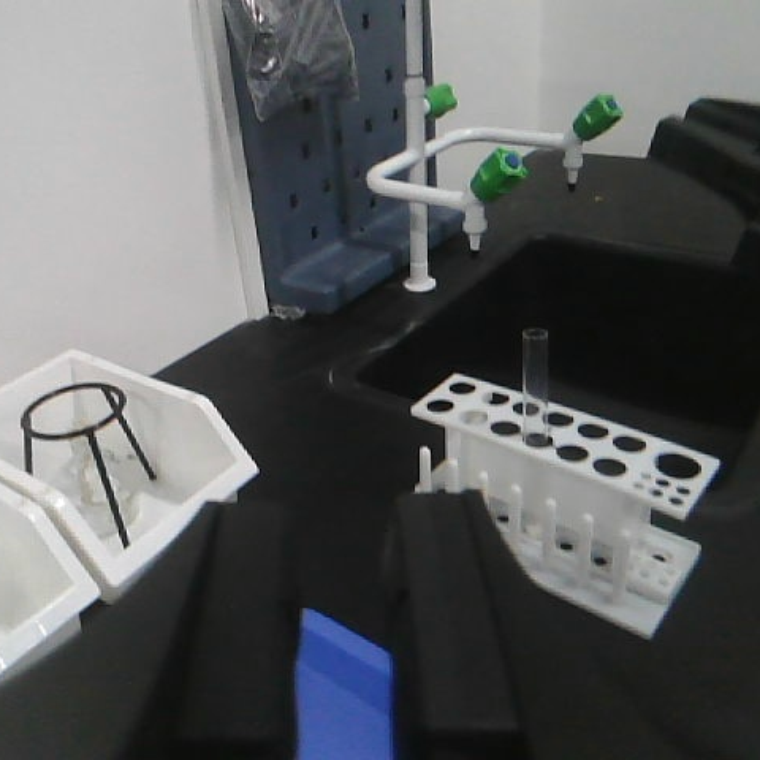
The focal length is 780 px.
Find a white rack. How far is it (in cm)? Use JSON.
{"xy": [575, 463], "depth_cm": 56.9}
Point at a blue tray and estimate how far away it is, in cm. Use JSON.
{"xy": [342, 687], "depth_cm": 52.7}
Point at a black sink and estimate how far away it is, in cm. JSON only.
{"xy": [613, 325], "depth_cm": 113.4}
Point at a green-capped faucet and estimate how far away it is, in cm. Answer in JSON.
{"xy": [496, 167], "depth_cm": 77.2}
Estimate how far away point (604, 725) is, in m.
0.074
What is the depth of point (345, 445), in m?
0.769
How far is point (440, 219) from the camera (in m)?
1.165
